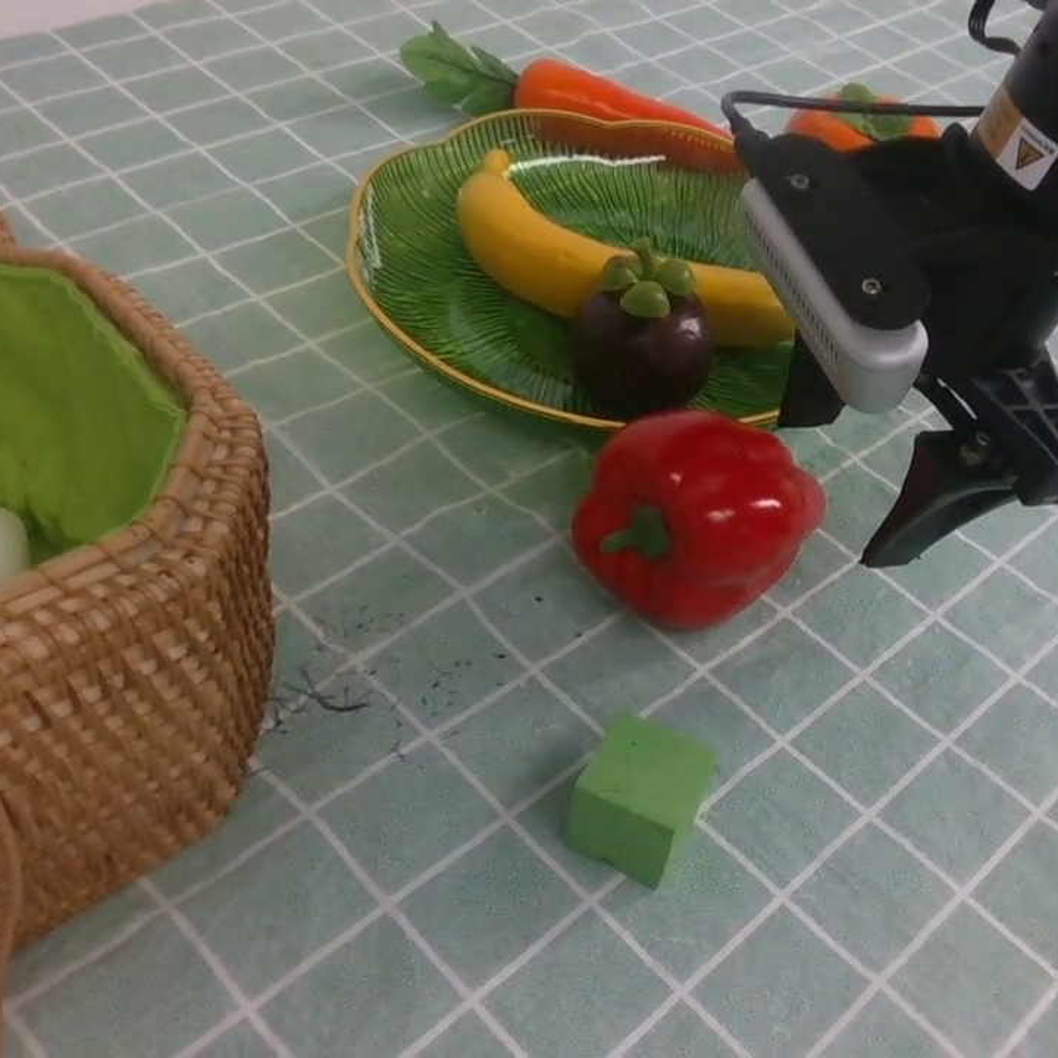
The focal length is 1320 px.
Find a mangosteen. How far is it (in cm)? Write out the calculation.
Position in the image: (644, 338)
Endpoints: (572, 345), (704, 313)
Apparent span = sqrt((704 - 572)^2 + (345 - 313)^2) = 136 px
Real span ≈ 5.8 cm
Depth = focal length * real span / apparent span = 1320 * 5.8 / 136 = 56.3 cm
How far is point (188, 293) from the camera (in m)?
0.622
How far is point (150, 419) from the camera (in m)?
0.390
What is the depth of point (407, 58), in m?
0.752
